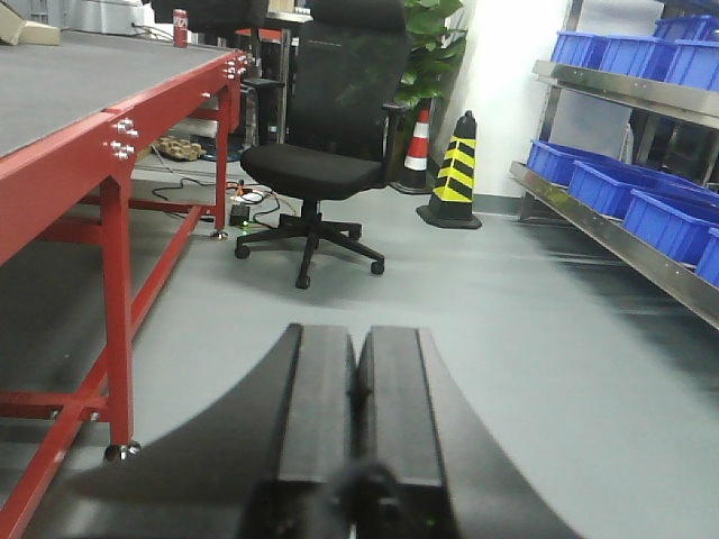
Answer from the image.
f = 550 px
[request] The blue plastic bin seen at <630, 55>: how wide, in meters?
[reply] Best guess: 0.140 meters.
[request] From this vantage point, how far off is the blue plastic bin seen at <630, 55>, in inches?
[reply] I'd estimate 86.9 inches.
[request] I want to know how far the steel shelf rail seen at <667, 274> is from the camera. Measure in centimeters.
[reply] About 191.8 centimeters from the camera.
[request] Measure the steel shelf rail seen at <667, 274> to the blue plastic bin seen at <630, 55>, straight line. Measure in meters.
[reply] I get 0.898 meters.
